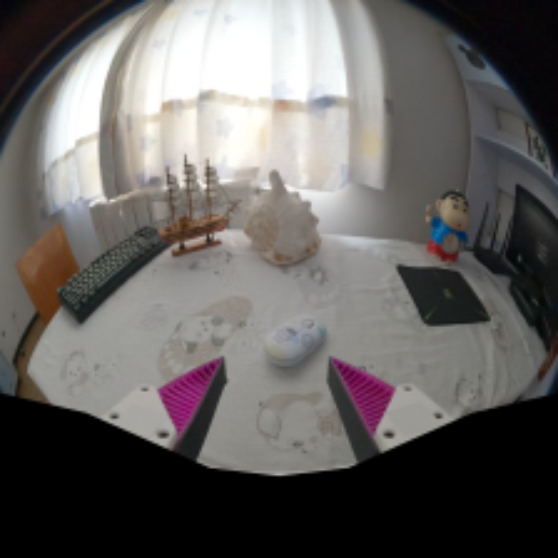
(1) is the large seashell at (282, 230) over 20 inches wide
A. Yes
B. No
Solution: B
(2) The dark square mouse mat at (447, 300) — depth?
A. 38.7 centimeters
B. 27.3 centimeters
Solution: A
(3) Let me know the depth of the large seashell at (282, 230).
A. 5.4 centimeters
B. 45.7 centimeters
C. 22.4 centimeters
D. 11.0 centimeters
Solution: B
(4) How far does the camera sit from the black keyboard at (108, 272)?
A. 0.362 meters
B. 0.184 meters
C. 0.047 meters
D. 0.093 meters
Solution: A
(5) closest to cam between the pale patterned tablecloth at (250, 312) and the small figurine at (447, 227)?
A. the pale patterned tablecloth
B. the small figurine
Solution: A
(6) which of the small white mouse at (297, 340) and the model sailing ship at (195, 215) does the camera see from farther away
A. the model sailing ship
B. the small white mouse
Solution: A
